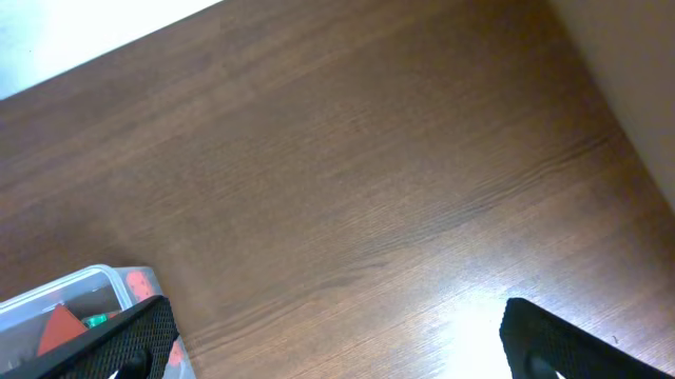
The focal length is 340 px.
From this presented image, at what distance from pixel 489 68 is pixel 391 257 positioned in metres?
0.29

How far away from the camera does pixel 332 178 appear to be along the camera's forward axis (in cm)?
44.9

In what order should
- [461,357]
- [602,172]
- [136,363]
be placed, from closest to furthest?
1. [136,363]
2. [461,357]
3. [602,172]

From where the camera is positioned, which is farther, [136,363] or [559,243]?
[559,243]

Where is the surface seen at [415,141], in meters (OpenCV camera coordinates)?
(0.107, -0.063, 0.456)

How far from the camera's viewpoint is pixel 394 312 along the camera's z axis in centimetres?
43.1

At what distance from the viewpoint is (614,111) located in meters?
0.46

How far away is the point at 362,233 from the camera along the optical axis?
0.44 meters

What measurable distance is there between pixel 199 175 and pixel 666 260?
61.8 centimetres

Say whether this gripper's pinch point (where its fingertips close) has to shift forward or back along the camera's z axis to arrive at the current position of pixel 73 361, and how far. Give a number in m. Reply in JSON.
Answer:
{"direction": "back", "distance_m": 0.034}

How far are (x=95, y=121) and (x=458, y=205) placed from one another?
0.49 meters

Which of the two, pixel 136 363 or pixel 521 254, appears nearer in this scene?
pixel 136 363

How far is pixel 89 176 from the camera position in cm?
44.5

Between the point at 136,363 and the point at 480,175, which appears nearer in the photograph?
the point at 136,363

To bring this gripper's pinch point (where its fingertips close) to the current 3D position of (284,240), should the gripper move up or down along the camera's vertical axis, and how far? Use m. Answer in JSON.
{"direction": "down", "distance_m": 0.032}

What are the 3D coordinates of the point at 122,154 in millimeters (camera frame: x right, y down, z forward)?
(-280, -45, 449)

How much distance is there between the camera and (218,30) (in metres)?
0.47

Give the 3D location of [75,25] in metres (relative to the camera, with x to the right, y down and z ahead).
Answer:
(-0.307, -0.193, 0.402)

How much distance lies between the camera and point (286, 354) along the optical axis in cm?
42.3

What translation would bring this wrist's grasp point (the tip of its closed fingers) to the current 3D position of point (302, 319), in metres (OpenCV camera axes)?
(-0.040, 0.130, 0.333)

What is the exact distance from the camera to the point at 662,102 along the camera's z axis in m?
0.41

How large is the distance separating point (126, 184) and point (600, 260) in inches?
24.70

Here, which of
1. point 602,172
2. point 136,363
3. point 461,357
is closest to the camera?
point 136,363

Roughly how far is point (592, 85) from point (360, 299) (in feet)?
1.41

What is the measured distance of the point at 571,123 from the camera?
46.1 cm

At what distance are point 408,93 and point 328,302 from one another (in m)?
0.30

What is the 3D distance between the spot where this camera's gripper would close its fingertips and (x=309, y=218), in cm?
34.9
